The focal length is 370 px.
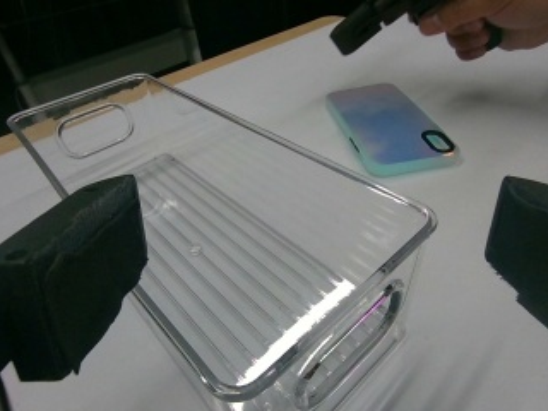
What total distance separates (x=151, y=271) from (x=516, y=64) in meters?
0.450

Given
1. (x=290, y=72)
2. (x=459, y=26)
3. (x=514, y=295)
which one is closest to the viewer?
(x=514, y=295)

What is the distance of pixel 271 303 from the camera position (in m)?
0.205

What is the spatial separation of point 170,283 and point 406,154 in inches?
7.77

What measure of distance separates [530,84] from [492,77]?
0.038 m

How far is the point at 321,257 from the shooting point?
226 mm

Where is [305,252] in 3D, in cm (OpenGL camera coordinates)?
(2.0, -2.9, -23.1)

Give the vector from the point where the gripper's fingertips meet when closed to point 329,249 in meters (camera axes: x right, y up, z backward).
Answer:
(0.020, -0.025, -0.119)

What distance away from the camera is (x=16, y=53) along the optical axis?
1407 millimetres

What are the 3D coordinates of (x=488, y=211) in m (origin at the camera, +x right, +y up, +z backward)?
(0.143, -0.004, -0.240)

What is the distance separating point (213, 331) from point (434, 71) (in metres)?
0.387

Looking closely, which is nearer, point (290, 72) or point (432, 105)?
point (432, 105)

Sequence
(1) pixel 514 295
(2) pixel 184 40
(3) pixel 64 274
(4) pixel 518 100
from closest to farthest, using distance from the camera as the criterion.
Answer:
(3) pixel 64 274 → (1) pixel 514 295 → (4) pixel 518 100 → (2) pixel 184 40

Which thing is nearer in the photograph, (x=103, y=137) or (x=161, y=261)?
(x=161, y=261)

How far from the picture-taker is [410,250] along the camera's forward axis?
127 millimetres

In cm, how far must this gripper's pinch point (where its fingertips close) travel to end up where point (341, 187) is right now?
6.9

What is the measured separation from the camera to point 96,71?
1653 millimetres

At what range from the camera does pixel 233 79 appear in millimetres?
466

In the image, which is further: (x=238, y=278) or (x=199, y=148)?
(x=199, y=148)

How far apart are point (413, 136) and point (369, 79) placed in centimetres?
14.7

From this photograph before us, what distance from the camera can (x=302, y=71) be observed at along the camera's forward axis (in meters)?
0.463

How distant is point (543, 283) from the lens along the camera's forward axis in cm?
7.1

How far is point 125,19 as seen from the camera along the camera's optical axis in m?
1.841

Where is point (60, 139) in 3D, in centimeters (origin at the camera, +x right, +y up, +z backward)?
(-15.4, 4.8, -27.5)

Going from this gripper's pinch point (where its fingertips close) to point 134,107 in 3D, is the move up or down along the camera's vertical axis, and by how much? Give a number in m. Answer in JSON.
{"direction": "up", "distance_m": 0.080}

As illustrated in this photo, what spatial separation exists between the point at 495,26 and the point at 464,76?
96 mm

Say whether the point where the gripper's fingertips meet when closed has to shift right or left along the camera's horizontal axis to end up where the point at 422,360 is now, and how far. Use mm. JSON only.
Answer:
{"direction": "right", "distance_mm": 54}
